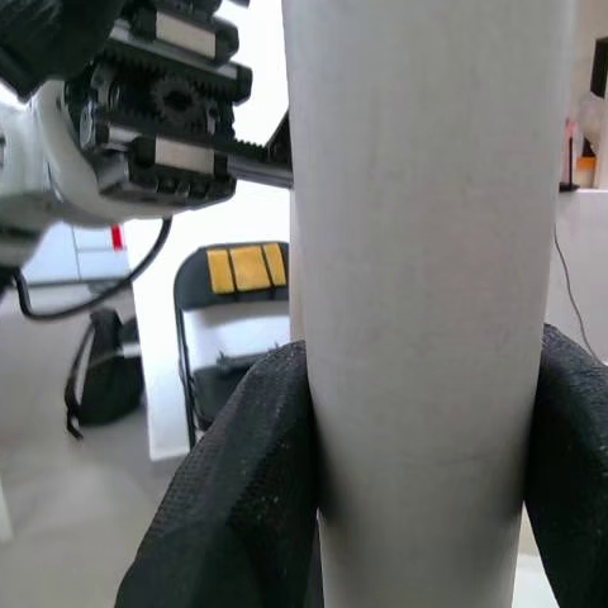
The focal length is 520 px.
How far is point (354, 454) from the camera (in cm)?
7.0
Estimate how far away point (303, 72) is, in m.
0.063
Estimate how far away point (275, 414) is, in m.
0.069
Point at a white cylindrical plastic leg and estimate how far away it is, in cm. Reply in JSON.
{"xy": [431, 104], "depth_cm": 5.6}
